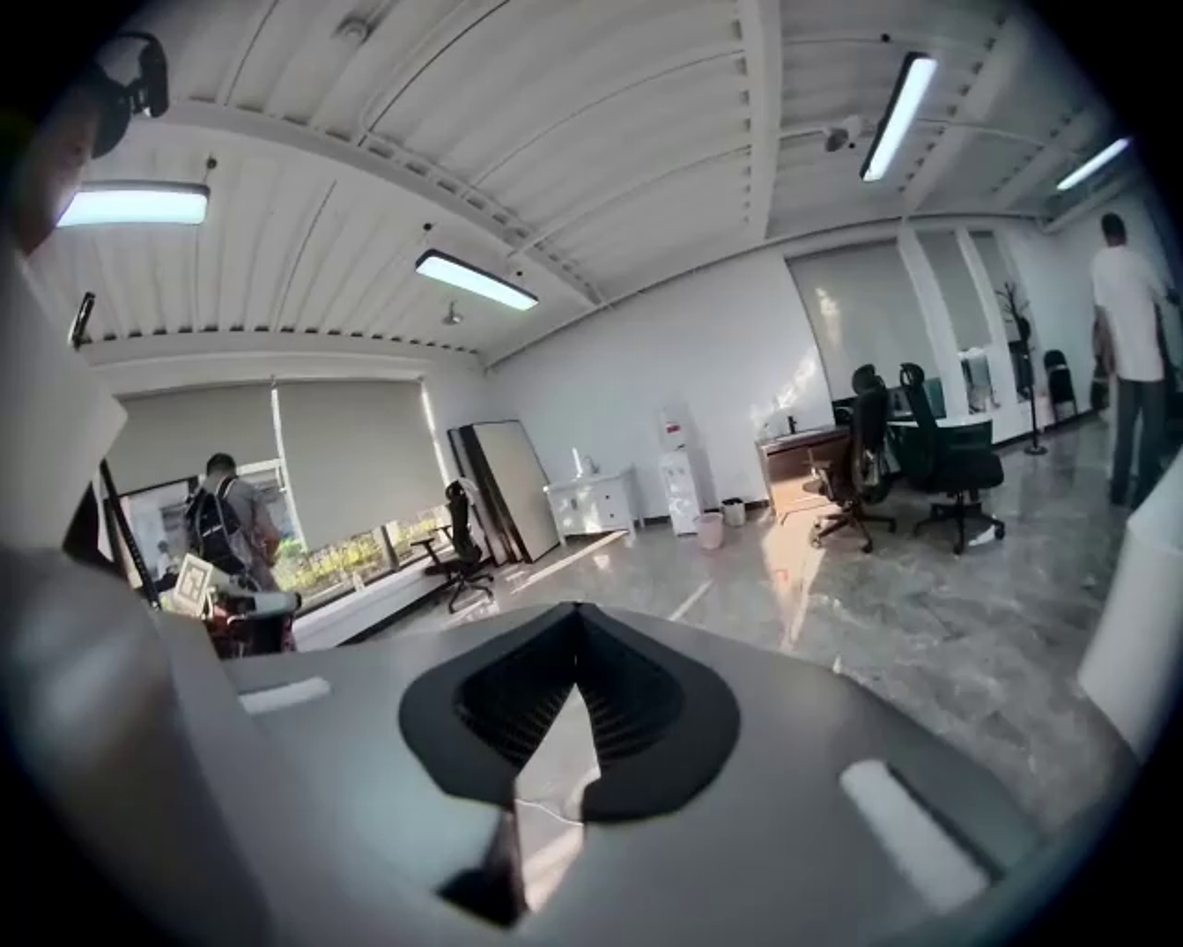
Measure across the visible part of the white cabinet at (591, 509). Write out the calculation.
Actual size ≈ 68.1 cm
Endpoints: (587, 478), (595, 533)
Apparent size = √((595 - 587)² + (533 - 478)²) = 56 px
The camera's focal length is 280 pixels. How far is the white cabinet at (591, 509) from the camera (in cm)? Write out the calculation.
Distance from the camera = focal length × actual size / apparent size = 280 × 68.1 / 56 = 340.5 cm
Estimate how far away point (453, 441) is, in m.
3.384
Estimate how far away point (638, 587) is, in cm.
212.5
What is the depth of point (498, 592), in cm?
264.6
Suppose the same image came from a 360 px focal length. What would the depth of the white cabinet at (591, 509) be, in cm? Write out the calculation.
Distance from the camera = focal length × actual size / apparent size = 360 × 68.1 / 56 = 437.8 cm
